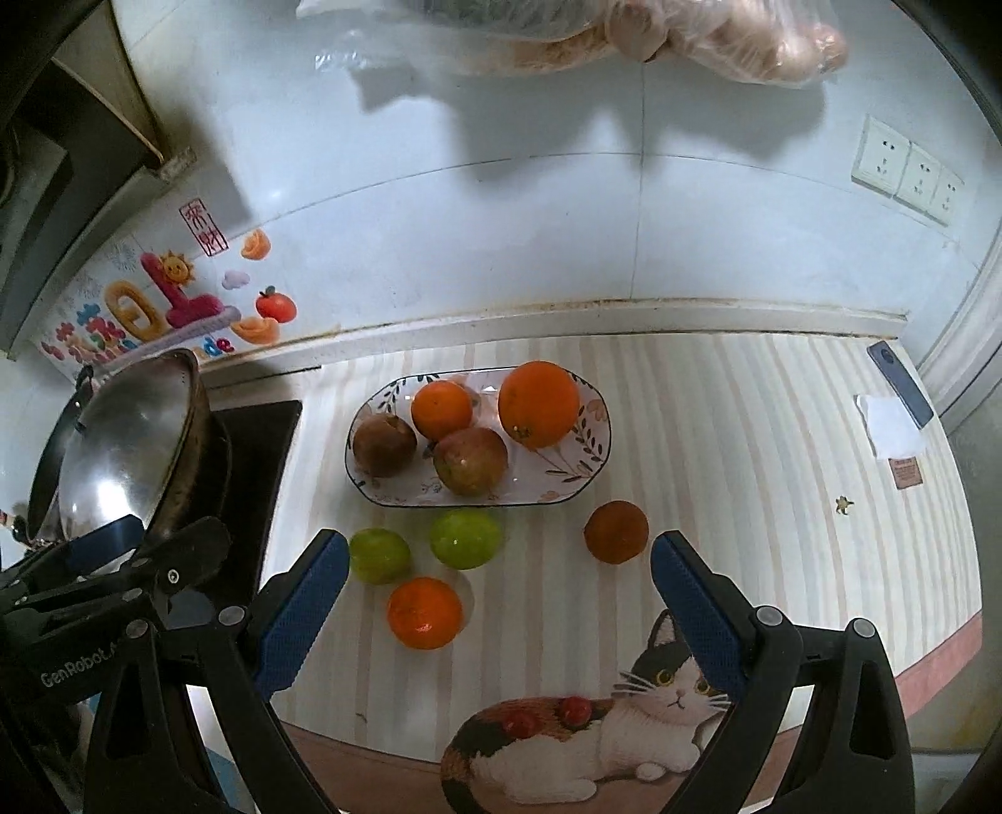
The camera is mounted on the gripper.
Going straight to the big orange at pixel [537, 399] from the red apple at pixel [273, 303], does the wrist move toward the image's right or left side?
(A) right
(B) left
(A)
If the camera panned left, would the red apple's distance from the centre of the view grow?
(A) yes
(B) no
(B)
